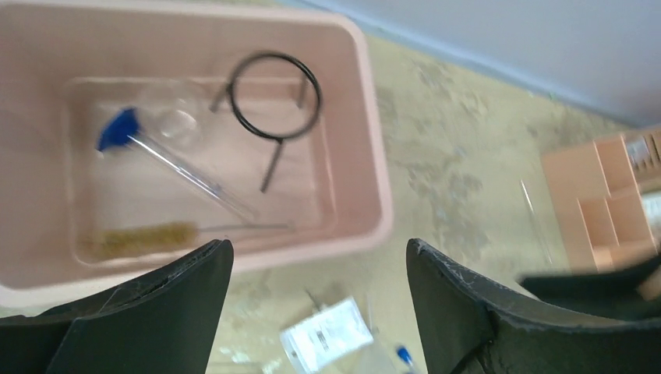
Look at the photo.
Left or right of the claw is the thin brush at 168,237? Answer: left
remaining gripper advance to the thin brush at 168,237? Answer: approx. 12.3 centimeters
